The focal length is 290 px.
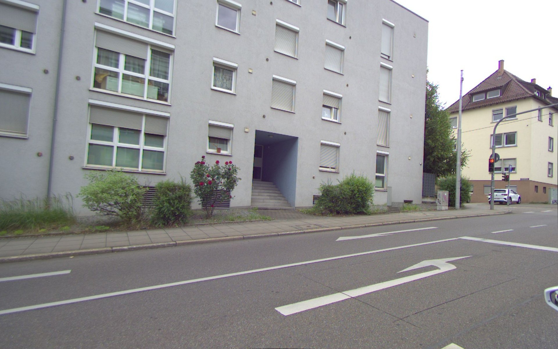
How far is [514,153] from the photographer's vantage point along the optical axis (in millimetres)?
32006

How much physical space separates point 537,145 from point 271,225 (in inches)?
1483

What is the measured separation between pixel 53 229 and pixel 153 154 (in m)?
4.48

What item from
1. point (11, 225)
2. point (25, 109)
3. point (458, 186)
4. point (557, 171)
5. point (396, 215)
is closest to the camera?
point (11, 225)

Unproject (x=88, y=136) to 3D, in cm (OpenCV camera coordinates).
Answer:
(-712, -143, 1055)

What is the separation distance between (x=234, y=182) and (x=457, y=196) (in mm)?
14510

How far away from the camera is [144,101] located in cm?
1125

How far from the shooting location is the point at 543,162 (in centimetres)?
3338

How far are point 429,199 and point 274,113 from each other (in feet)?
46.4

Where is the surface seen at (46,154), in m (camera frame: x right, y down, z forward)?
(-7.98, -0.71, 9.73)

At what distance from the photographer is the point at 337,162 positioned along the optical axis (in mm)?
16457

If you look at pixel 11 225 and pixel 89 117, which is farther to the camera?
pixel 89 117

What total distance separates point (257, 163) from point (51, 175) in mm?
10665

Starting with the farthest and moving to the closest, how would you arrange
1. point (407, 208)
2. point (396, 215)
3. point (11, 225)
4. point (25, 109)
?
point (407, 208), point (396, 215), point (25, 109), point (11, 225)

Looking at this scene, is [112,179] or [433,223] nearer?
[112,179]

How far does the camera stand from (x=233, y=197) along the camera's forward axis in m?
13.2

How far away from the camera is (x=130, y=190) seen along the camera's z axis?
8891 mm

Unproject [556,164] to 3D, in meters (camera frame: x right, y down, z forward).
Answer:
(34.11, -1.41, 35.46)

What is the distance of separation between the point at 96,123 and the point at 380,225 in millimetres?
11165

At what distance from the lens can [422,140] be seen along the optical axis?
21.8 metres

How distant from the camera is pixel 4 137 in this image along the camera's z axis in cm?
918

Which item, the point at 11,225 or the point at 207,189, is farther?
the point at 207,189

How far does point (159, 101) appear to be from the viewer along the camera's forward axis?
37.9ft
